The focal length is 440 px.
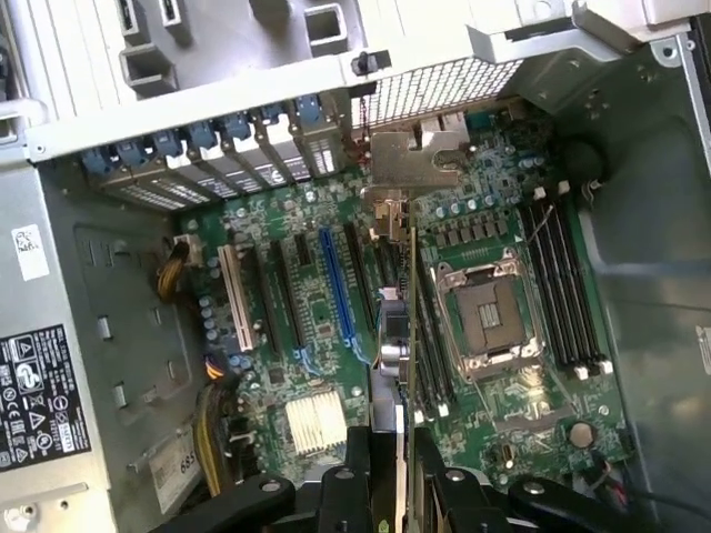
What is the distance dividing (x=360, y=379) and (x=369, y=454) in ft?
0.82

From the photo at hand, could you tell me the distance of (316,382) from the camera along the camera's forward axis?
35.5 cm

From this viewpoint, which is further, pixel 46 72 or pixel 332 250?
pixel 46 72

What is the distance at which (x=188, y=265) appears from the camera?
35.3 centimetres

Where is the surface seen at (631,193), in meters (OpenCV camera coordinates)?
(0.184, -0.052, 0.287)

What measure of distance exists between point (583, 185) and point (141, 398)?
348mm

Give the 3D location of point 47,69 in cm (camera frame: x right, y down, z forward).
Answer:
(-27.4, -18.0, 38.5)

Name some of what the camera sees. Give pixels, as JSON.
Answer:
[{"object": "gpu", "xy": [396, 339]}]

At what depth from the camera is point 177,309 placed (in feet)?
1.10

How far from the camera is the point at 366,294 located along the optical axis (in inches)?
13.77

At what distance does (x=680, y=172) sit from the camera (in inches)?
9.15

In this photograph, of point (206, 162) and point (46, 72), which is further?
point (46, 72)

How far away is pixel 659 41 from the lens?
21.3 centimetres

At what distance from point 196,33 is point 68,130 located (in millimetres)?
217

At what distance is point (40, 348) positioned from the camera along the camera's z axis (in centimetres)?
21.3

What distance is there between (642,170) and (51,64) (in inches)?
18.85

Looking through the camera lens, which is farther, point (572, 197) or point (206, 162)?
point (572, 197)

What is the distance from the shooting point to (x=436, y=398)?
351mm
